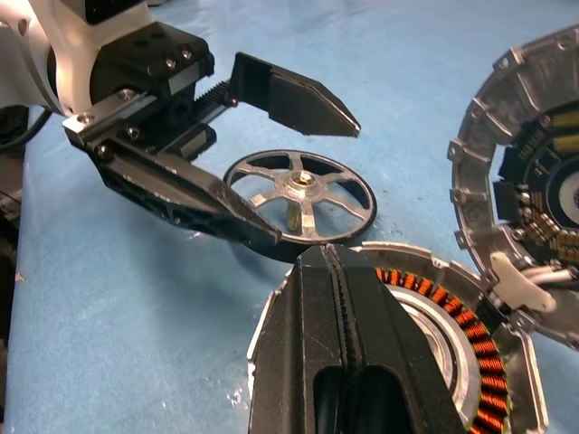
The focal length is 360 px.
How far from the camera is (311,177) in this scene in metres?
0.20

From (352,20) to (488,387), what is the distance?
0.45 metres

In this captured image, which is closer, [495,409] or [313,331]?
[313,331]

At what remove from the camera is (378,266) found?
0.16m

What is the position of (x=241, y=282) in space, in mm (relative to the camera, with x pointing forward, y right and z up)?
(194, -23, -36)

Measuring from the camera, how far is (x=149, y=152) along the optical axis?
0.14 meters

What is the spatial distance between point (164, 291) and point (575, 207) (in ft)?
0.60

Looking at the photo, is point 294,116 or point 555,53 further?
point 294,116

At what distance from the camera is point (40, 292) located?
208 mm

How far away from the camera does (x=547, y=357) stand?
5.83 inches

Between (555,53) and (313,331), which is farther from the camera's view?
(555,53)

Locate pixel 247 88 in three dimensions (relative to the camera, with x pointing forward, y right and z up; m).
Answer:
(0.186, -0.019, 0.066)

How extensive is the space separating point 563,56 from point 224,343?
164mm

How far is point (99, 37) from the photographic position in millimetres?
151

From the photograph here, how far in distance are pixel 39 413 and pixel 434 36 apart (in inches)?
17.79

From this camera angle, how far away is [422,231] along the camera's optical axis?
203mm

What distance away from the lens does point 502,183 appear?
0.408 ft
